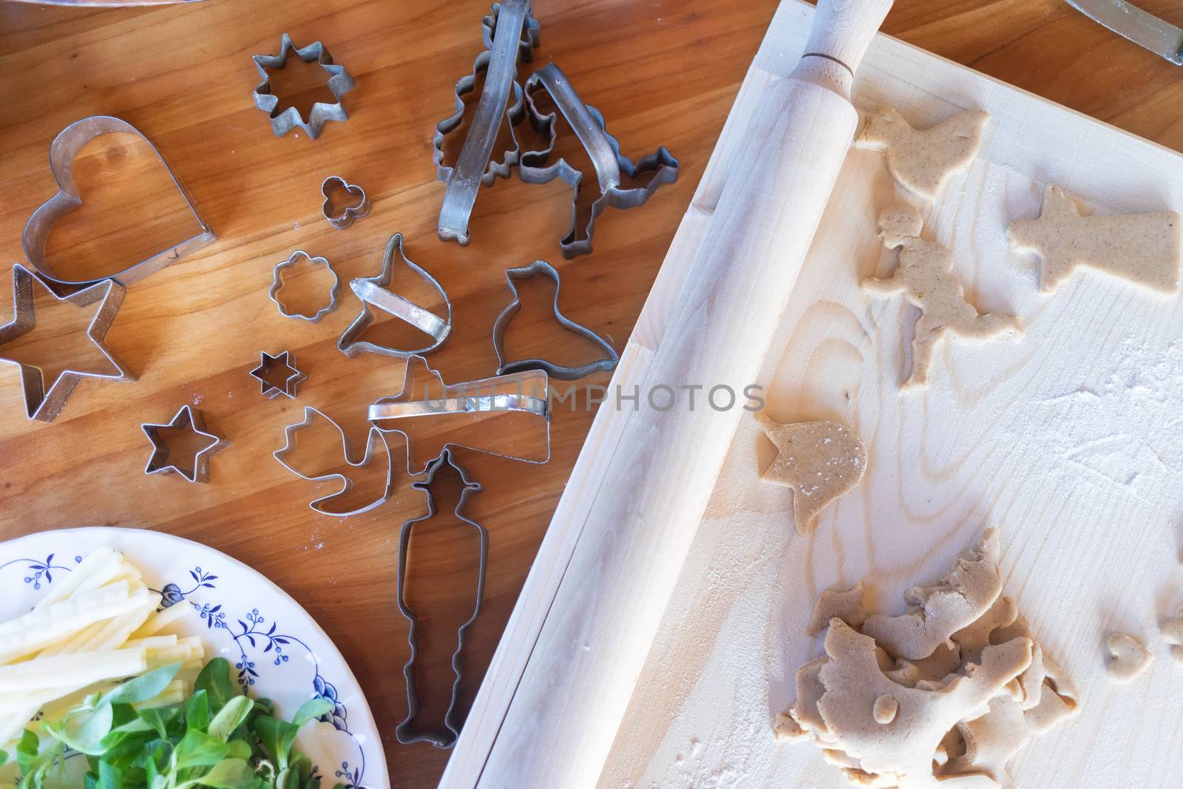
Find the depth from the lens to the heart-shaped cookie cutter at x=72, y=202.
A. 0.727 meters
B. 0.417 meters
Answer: B. 0.417 meters
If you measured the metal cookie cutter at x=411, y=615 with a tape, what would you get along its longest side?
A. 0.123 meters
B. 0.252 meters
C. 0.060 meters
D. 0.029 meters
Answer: A. 0.123 meters
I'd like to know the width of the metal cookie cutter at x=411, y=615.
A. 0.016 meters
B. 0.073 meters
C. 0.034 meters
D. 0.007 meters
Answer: C. 0.034 meters
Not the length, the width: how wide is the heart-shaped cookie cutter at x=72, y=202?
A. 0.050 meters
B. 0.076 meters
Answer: B. 0.076 meters
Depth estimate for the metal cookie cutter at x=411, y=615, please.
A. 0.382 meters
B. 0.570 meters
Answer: A. 0.382 meters
